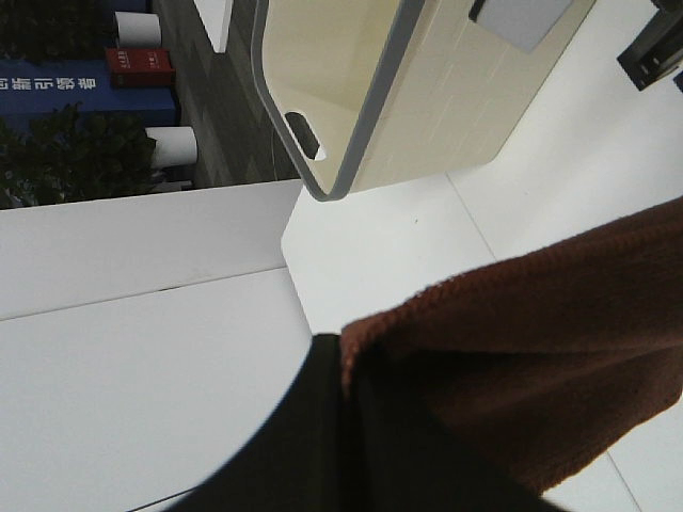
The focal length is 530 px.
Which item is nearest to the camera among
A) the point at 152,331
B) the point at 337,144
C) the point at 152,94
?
the point at 337,144

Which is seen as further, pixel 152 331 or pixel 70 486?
pixel 152 331

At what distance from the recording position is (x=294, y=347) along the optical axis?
113.9 centimetres

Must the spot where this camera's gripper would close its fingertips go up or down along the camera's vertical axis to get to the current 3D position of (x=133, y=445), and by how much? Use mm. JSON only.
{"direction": "down", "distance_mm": 342}

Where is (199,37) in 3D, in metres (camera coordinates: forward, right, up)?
(4.090, -1.083, 1.503)

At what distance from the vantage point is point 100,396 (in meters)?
0.975

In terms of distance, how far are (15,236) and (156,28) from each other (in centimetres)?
436.9

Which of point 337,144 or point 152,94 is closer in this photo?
point 337,144

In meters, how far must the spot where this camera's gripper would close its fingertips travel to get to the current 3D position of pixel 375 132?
0.357

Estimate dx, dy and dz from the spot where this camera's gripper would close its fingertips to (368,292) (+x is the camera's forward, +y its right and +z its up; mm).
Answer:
(766, 49, -70)

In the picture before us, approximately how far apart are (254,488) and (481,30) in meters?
0.421

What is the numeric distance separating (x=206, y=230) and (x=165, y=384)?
0.414 meters

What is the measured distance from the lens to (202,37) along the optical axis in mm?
4034

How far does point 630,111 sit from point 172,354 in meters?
0.912

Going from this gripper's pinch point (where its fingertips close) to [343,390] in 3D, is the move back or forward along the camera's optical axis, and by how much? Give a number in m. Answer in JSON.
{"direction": "back", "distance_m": 0.024}

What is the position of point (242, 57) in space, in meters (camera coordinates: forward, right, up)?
(3.347, -0.611, 1.112)

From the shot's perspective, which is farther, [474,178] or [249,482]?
[474,178]

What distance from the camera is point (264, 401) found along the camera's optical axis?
1.045 metres

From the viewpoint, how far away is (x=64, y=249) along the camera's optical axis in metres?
1.169

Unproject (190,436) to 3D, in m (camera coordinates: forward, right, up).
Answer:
(0.967, -0.271, -0.372)

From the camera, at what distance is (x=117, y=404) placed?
3.188 ft

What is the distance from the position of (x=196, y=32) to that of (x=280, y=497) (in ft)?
14.767

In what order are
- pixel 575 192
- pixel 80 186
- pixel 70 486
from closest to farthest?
pixel 575 192, pixel 70 486, pixel 80 186

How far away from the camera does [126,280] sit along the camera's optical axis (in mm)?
1152

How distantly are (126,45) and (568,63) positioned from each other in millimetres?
5107

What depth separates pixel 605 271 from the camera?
0.374 feet

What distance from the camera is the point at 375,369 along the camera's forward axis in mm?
98
